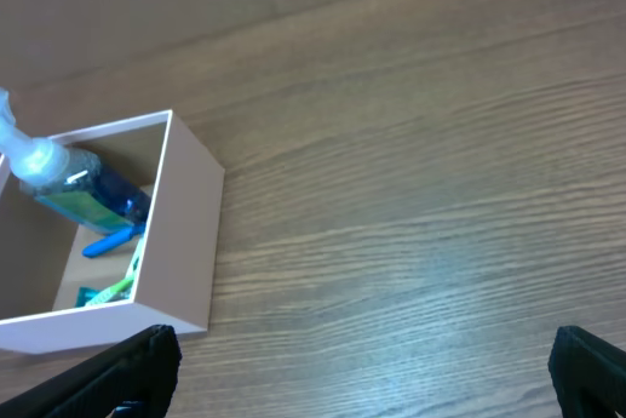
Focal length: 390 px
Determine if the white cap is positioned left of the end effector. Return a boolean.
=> True
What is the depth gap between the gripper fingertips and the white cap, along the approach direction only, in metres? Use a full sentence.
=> To be level with the white cap, the gripper must still advance 0.247 meters.
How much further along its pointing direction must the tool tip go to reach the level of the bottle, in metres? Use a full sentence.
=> Looking down the gripper's axis, the fingertips are behind the bottle by 0.255 meters.
